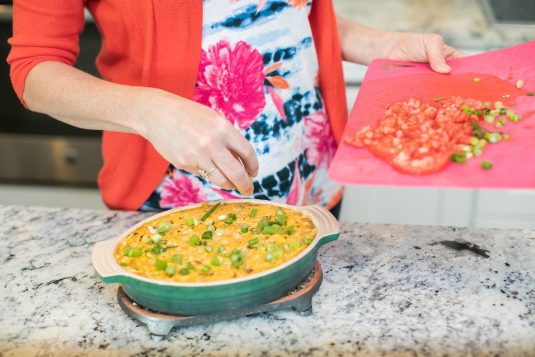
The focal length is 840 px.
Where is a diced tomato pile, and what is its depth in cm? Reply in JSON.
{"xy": [421, 133], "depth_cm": 99.3}
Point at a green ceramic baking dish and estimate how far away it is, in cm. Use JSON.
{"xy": [216, 289], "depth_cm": 89.8}
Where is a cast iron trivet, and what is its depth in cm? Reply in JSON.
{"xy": [170, 321], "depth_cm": 92.4}
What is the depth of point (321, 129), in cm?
131.8
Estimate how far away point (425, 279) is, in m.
1.02
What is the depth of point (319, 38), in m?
1.29
